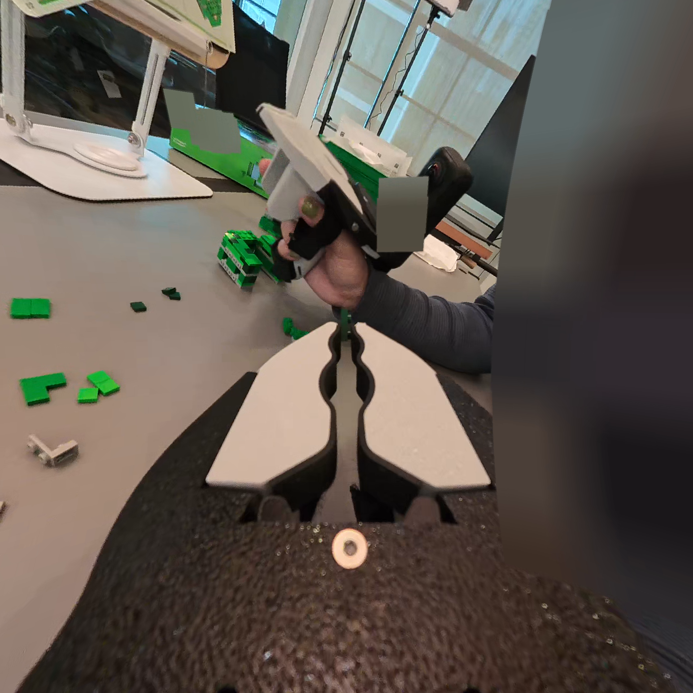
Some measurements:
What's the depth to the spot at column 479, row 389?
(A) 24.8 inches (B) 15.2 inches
(B)
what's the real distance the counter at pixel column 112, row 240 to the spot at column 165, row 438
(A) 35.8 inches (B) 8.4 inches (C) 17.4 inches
(B)
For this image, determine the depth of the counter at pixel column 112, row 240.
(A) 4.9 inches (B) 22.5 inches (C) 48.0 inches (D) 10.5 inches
(D)
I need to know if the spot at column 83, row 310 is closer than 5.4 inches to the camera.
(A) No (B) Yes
(A)
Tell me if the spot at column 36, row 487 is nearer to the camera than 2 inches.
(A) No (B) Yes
(A)
